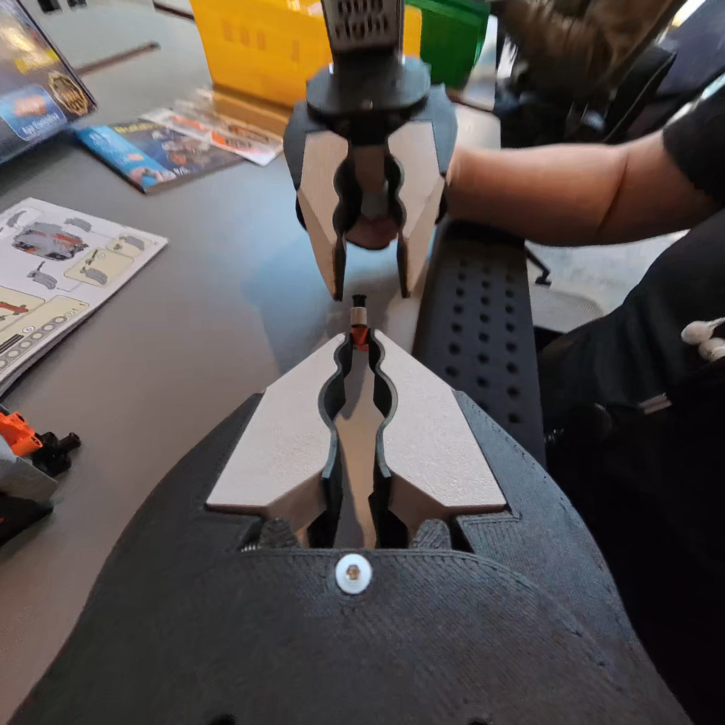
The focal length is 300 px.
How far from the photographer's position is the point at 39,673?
128mm

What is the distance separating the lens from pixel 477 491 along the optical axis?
0.219 ft

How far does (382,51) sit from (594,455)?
0.298 meters

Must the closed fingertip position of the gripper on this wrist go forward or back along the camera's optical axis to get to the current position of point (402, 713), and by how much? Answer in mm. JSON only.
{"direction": "back", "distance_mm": 115}

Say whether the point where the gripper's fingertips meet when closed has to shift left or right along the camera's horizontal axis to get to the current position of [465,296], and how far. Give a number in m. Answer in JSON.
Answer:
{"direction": "right", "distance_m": 0.091}

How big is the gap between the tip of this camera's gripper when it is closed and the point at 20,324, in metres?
0.227

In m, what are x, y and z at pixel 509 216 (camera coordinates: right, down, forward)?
(0.148, -0.147, 0.306)

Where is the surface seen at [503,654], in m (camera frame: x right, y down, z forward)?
(0.019, 0.040, 0.042)

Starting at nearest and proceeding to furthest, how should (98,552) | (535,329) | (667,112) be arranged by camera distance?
(98,552)
(535,329)
(667,112)

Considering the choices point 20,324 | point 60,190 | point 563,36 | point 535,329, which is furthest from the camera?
point 563,36

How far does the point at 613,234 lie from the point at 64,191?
531 mm

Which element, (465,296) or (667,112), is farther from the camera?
(667,112)

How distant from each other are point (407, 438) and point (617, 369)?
236mm

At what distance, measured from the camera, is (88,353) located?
8.01 inches

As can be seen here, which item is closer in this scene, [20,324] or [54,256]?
[20,324]

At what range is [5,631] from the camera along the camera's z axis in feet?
0.434

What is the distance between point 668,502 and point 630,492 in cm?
1.8

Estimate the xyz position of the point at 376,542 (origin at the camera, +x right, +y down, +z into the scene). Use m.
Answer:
(0.008, 0.103, 0.174)

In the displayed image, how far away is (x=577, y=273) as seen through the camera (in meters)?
1.587

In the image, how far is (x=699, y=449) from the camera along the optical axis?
0.171m

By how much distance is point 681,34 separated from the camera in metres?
0.890

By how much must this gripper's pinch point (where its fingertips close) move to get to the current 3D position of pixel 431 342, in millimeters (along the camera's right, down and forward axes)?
(54, -1, 81)

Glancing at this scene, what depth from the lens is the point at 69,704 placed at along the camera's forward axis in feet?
0.127

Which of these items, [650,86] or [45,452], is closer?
[45,452]

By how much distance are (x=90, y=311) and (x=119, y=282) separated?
3.2cm

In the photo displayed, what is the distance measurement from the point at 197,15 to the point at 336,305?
459 millimetres

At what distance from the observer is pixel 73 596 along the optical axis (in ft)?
0.464
